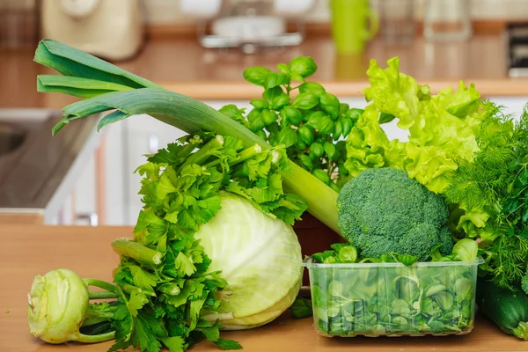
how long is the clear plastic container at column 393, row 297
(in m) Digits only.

0.2

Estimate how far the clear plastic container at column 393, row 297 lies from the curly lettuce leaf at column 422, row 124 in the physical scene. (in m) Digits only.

0.2

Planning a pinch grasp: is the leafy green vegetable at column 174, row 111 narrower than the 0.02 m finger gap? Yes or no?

no

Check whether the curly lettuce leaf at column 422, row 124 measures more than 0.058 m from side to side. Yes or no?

yes

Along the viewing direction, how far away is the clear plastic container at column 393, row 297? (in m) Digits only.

1.4

